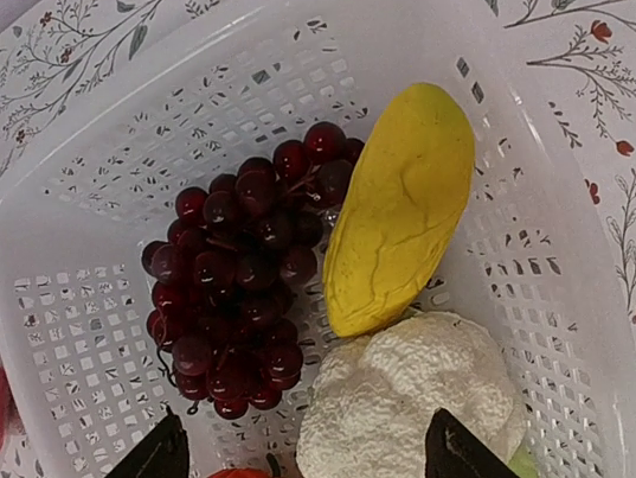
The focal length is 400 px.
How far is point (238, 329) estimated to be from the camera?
0.618ft

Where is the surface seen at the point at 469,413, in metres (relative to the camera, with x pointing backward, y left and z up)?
(-0.143, -0.061, -0.069)

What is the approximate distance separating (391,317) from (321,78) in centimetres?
11.1

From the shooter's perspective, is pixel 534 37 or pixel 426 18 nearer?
pixel 426 18

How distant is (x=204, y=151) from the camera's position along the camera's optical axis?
19.3 cm

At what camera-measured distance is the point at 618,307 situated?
99 millimetres

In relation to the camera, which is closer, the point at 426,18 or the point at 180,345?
the point at 426,18

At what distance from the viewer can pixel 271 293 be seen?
19.2cm

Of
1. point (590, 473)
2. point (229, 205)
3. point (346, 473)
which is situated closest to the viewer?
point (590, 473)

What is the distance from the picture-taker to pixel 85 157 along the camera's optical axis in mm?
164

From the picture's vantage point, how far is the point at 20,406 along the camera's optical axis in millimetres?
160

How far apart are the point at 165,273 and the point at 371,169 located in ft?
0.359

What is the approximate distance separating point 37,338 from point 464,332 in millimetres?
212

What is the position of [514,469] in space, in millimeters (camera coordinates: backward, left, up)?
(-156, -94, -109)

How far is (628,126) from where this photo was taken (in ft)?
0.597

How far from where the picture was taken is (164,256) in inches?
7.20

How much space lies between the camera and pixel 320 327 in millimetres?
222

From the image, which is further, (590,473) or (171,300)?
(171,300)

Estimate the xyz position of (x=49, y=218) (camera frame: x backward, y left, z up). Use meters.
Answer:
(-0.189, 0.148, 0.010)

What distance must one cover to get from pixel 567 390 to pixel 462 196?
8.7 cm

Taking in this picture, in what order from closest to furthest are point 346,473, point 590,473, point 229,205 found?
point 590,473 → point 346,473 → point 229,205

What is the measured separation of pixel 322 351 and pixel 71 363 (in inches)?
5.60

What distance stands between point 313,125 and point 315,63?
0.040m
